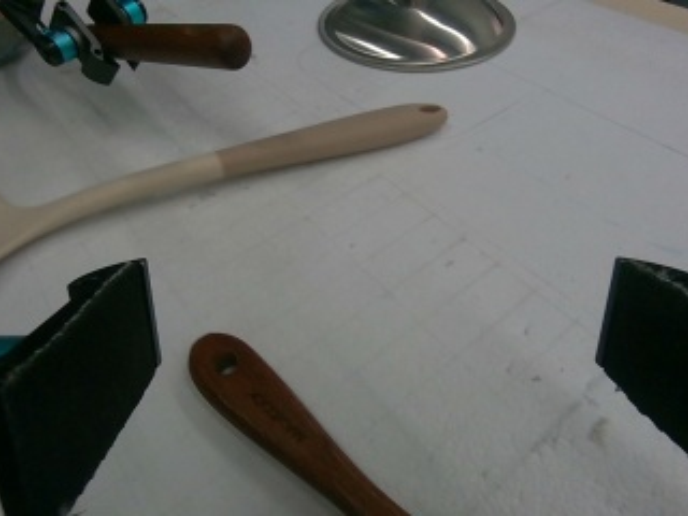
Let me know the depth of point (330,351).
18.1 centimeters
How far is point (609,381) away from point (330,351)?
10.2 centimeters
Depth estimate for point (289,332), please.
18.8 centimeters
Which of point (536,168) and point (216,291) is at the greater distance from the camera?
Point (536,168)
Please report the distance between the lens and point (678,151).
25.0 centimeters
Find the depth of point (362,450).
15.7 centimeters
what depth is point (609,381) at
17.0 centimeters
